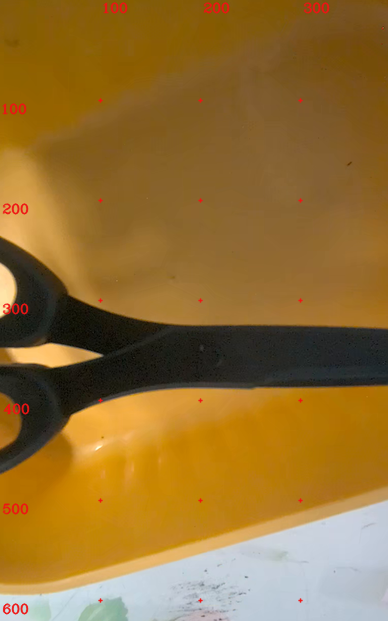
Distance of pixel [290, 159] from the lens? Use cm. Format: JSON {"estimate_cm": 14.1}
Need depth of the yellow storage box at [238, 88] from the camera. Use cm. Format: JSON {"estimate_cm": 13.5}
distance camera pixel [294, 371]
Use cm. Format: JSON {"estimate_cm": 8.2}
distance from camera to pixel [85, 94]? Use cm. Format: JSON {"estimate_cm": 12.6}
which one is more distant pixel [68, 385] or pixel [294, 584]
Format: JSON {"estimate": "pixel [294, 584]"}
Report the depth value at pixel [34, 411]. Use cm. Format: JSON {"estimate_cm": 8.1}
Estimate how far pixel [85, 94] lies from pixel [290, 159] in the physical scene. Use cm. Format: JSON {"estimate_cm": 7.3}
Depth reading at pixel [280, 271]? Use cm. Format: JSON {"estimate_cm": 14.9}
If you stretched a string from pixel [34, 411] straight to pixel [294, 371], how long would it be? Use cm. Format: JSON {"estimate_cm": 6.1}
